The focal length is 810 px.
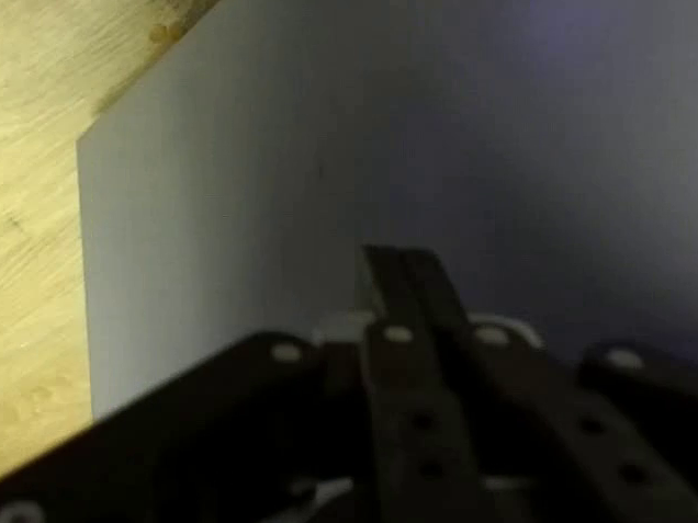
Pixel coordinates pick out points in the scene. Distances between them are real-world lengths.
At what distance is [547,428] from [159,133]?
0.932ft

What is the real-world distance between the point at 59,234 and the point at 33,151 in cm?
6.1

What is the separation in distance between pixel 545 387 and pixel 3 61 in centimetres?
36.4

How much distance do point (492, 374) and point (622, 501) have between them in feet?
0.111

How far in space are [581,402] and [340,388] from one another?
0.034 metres

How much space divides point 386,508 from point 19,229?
42.8 cm

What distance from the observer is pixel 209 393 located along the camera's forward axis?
11.2 centimetres

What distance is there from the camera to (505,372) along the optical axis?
124mm

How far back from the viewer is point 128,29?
406 mm

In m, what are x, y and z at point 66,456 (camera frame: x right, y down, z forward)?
(-0.035, 0.024, 0.097)

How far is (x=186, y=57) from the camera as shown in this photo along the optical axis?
0.374m

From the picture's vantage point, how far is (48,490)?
0.092 m

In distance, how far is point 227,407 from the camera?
11.0cm

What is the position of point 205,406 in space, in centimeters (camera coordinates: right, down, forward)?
(-2.0, 2.0, 10.9)

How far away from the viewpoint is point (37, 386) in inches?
21.53

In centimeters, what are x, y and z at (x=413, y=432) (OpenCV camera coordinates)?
(0.7, 2.1, 10.1)

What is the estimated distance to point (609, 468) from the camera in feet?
0.320

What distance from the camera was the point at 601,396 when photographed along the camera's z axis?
0.114 meters
